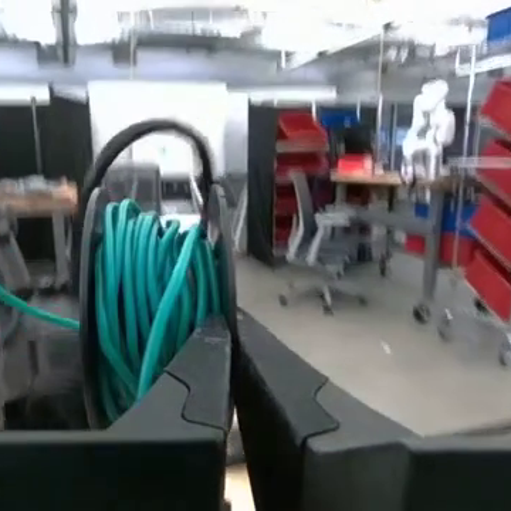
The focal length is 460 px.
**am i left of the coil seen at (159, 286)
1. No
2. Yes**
1. No

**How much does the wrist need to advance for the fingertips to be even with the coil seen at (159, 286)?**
1.1 cm

